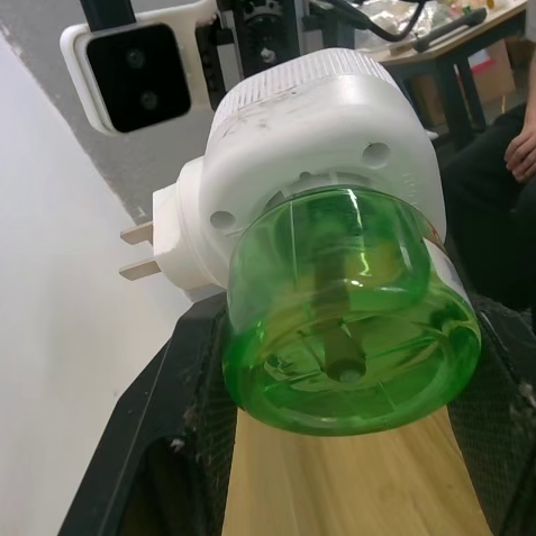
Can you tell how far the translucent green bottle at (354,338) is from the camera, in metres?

0.066 metres

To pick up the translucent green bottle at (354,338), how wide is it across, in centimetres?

3.8 centimetres

